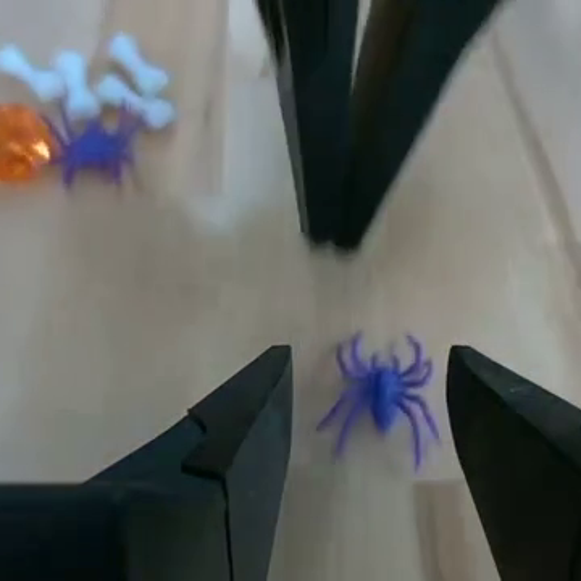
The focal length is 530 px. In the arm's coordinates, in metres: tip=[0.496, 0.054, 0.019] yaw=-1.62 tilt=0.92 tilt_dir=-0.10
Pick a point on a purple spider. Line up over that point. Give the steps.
Purple spider: pixel (378, 389)
Where the gripper would land: (369, 405)
Error right in the picture: about 0.002 m
Error up in the picture: about 0.004 m
Picture right, in the arm's axes = (cos(yaw), sin(yaw)) = (cos(-1.62), sin(-1.62)) = (-0.049, -0.999)
Picture up, in the arm's axes = (-sin(yaw), cos(yaw)) = (0.999, -0.049)
Move = error right * picture right + error up * picture up = 0.002 * (-0.049, -0.999) + 0.004 * (0.999, -0.049) = (0.004, -0.002) m
Goal = tip + move = (0.496, 0.054) + (0.004, -0.002) = (0.500, 0.052) m
Length of the move = sqrt(0.004^2 + (-0.002)^2) = 0.004 m
Already lined up (within 0.02 m)? 0.004 < 0.02, so yes
